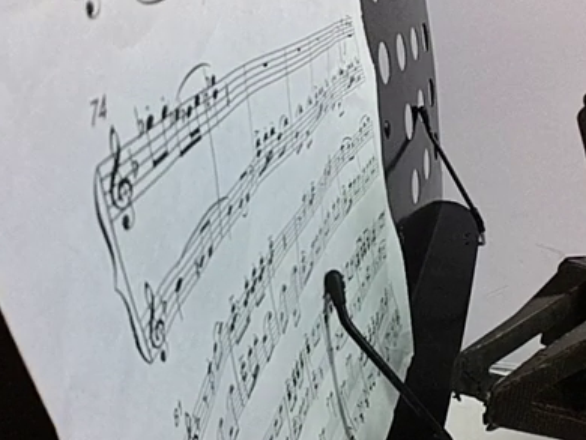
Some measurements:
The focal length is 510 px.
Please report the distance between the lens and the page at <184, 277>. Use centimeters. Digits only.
8.4
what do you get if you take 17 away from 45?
taking 17 away from 45 leaves 28.
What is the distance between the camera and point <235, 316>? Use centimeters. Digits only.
10.4
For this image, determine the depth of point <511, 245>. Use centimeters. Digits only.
75.7
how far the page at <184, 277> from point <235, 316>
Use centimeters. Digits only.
2.4
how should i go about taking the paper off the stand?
move the black holder arms aside first, then lift the paper gently by its edge so it doesn't tear or crease.
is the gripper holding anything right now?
no, the dark gripper at the right edge doesn't seem to be holding anything.
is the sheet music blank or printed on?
printed on
